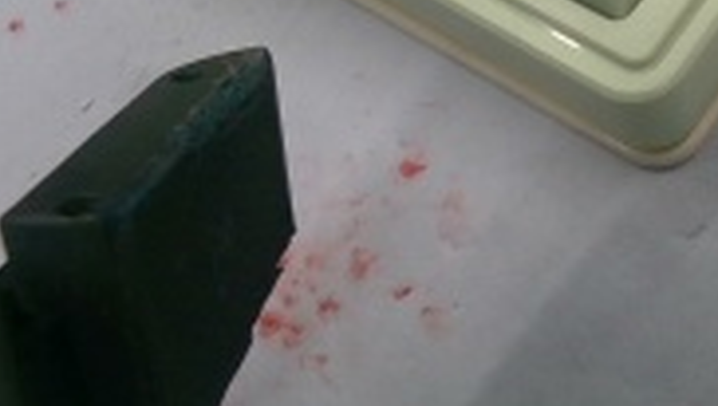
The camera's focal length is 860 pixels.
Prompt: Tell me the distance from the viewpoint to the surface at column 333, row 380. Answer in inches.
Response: 5.4

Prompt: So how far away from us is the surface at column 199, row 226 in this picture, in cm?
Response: 8.8

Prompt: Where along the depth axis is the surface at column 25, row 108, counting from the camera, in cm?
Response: 19.5

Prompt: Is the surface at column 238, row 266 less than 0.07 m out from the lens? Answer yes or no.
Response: no

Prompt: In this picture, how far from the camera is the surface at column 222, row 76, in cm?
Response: 9.9

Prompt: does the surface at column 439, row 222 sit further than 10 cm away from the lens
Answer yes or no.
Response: yes

